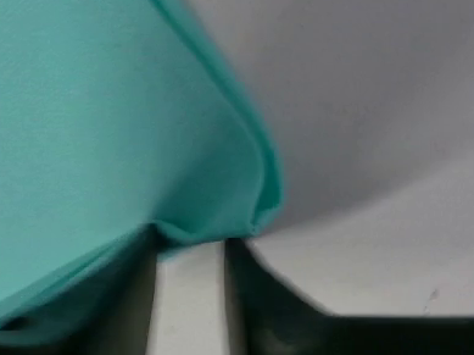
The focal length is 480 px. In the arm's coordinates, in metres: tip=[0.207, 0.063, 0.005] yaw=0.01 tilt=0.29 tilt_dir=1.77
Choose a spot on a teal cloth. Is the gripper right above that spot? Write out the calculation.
Teal cloth: at (21, 99)
Going straight down, the gripper lands at: (189, 236)
Error right in the picture ~ -0.044 m
Error up in the picture ~ 0.045 m
Picture right, in the arm's axes = (cos(yaw), sin(yaw)) = (cos(0.01), sin(0.01)) = (1.000, 0.010)
Picture up, in the arm's axes = (-sin(yaw), cos(yaw)) = (-0.010, 1.000)
Move = error right * picture right + error up * picture up = -0.044 * (1.000, 0.010) + 0.045 * (-0.010, 1.000) = (-0.044, 0.045) m
Goal = tip + move = (0.207, 0.063) + (-0.044, 0.045) = (0.163, 0.108) m
Length of the move = sqrt((-0.044)**2 + 0.045**2) = 0.063 m
Lined up (within 0.02 m)? 0.063 >= 0.02, so no
